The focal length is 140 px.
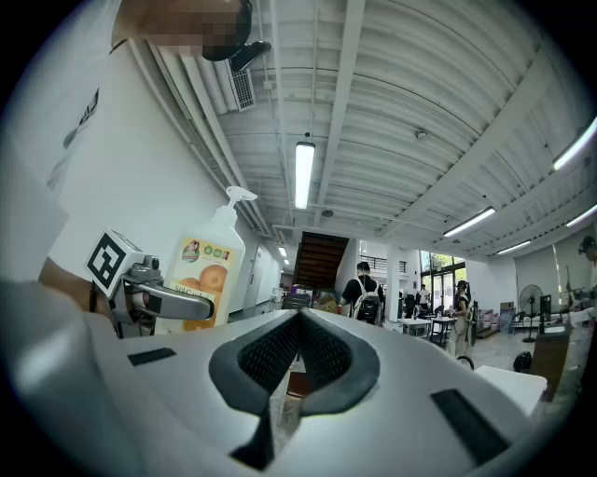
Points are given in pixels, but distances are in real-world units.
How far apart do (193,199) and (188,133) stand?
2.928 feet

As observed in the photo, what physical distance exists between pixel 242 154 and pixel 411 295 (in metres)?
5.73

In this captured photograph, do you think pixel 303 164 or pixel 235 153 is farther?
pixel 235 153

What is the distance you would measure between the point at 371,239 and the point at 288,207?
212.3 centimetres

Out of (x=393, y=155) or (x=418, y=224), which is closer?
(x=393, y=155)

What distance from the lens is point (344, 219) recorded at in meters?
3.13

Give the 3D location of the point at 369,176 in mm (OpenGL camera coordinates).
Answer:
(1016, 908, -1824)

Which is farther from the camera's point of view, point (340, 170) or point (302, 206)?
point (302, 206)

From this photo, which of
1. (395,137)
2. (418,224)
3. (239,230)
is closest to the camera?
(395,137)

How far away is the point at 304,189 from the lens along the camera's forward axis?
1832mm

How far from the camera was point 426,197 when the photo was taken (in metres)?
1.74

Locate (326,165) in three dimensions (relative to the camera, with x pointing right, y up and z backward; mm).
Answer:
(327, 889, -1570)

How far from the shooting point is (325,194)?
2.10m

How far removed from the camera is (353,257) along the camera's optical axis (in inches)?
133.55

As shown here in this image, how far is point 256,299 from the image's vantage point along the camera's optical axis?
469.5cm

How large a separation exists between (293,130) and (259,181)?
3.852 ft

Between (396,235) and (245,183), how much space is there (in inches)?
141.47

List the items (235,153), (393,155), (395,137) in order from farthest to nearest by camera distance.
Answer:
(235,153)
(393,155)
(395,137)

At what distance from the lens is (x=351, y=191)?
2214 millimetres

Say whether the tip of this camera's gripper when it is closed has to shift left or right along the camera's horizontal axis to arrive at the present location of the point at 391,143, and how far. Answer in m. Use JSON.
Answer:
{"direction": "right", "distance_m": 1.053}

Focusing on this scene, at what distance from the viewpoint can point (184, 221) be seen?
158.8 cm

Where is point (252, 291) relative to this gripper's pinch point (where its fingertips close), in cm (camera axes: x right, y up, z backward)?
(-150.0, -160.9, -409.6)

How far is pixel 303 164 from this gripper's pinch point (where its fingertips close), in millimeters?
1585

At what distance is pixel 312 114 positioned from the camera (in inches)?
45.91

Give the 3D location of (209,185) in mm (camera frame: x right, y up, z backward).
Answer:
(-1451, 855, -1960)

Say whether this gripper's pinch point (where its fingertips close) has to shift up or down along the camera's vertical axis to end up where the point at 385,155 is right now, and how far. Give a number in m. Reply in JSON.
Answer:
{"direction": "up", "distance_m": 1.089}

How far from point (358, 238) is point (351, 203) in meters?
1.08
